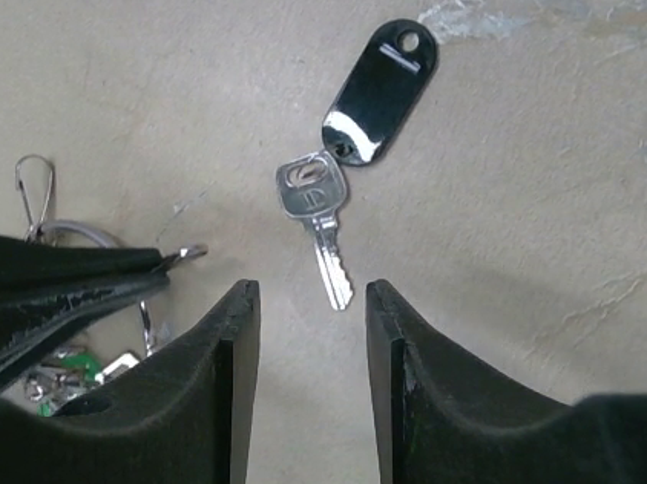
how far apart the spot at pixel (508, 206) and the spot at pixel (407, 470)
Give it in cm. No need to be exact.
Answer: About 12 cm, straight-line.
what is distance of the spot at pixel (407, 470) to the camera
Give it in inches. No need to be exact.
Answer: Somewhere near 3 in.
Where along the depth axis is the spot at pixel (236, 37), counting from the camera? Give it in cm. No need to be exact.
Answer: It's roughly 21 cm from the lens.
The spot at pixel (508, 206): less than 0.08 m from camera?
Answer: No.
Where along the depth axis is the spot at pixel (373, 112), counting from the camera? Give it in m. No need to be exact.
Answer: Approximately 0.19 m.
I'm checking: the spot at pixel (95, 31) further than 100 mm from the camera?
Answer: Yes.
